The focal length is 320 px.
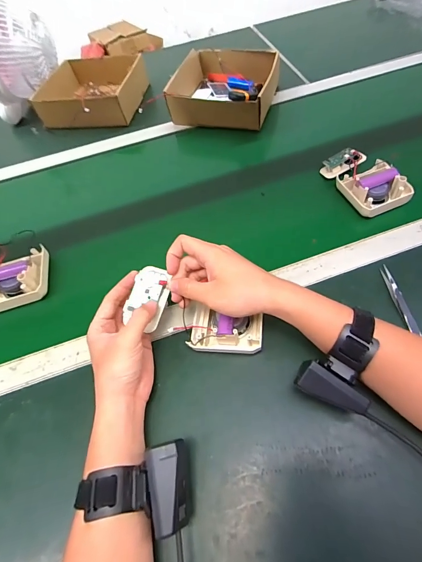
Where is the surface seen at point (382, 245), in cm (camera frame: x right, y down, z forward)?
(25.3, -5.3, 44.7)

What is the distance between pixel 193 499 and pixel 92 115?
700 mm

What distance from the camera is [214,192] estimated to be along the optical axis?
61.0 centimetres

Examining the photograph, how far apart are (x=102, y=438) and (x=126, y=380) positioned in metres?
0.05

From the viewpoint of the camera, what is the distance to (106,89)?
788mm

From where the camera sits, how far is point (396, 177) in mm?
461

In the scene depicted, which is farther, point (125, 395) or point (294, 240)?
point (294, 240)

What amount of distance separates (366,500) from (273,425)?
0.11 meters

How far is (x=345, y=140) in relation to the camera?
0.59 m

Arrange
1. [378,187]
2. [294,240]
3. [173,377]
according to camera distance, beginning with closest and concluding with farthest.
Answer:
[173,377] < [378,187] < [294,240]

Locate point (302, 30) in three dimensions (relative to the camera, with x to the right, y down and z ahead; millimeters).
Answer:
(289, -792, 923)

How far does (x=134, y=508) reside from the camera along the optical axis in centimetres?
31.1

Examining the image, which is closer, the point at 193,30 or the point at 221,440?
the point at 221,440

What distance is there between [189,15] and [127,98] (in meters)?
1.97

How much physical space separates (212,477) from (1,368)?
303mm

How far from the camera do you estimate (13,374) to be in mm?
450

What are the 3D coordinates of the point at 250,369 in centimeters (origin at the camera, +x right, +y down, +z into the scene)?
(5.0, 10.5, 39.5)

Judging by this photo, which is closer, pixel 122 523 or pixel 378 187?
pixel 122 523

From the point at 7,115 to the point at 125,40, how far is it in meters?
1.12

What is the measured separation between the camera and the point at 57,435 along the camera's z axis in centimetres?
40.4

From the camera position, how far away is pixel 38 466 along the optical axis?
390 millimetres

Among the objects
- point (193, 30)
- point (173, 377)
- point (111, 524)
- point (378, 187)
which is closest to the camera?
point (111, 524)

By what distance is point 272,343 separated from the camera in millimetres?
406
